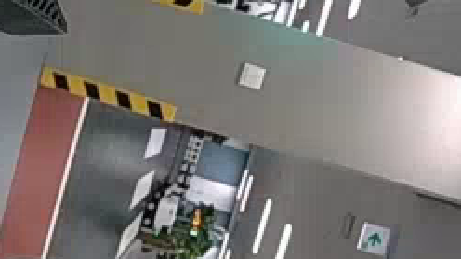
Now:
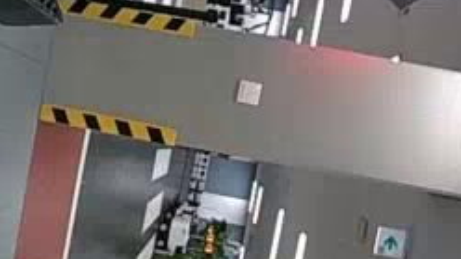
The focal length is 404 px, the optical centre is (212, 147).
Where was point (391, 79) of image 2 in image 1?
[394, 76]
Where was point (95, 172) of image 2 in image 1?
[90, 143]
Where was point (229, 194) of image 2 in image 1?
[219, 180]
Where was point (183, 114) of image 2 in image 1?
[184, 92]
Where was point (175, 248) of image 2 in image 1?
[161, 228]
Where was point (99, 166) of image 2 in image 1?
[94, 137]
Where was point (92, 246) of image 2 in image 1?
[78, 217]
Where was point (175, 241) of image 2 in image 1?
[161, 221]
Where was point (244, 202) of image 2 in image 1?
[233, 189]
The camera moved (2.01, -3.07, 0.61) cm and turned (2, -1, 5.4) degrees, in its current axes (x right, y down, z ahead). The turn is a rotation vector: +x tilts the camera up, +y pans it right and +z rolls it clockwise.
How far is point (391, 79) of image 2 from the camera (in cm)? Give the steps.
In image 1: (394, 76)
Lens distortion: small
Corrected for the turn = (394, 76) rotated by (-2, 1, -5.4) degrees = (395, 73)
Disparity in y = 73 - 79 = -6 px, too small to triangulate
Depth ≈ 225.1 cm
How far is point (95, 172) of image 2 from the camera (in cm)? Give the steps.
In image 1: (90, 143)
Lens distortion: small
Corrected for the turn = (90, 143) rotated by (-2, 1, -5.4) degrees = (98, 168)
Disparity in y = 168 - 172 = -4 px, too small to triangulate
Depth ≈ 374.5 cm
